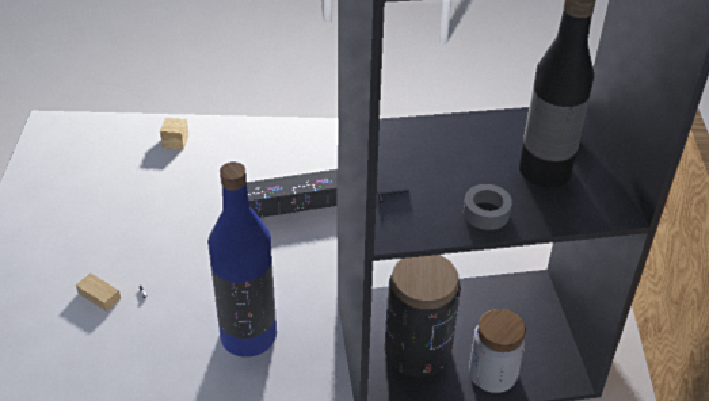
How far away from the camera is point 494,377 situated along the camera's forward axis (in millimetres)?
1176

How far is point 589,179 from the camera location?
1.04 m

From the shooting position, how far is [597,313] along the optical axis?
3.830 feet

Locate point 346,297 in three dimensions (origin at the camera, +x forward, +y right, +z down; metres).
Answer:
(1.183, -0.010, 0.121)

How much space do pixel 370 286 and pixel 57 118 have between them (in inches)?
32.56

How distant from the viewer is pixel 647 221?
989mm

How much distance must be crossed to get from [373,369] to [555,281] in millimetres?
295

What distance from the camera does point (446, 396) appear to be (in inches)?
47.26

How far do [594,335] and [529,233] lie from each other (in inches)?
10.93

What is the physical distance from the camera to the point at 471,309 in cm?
130.0

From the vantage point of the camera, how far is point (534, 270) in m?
1.36

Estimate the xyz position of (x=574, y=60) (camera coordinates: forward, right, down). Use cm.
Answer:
(91.6, 21.9, -14.0)

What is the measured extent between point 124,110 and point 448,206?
6.007 ft

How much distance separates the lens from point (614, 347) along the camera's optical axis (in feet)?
3.72

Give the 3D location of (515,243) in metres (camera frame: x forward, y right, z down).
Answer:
(0.971, 0.168, 0.045)

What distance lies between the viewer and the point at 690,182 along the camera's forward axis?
3.566 ft

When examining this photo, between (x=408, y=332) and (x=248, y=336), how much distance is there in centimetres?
21.4

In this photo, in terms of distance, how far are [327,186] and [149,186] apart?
282mm
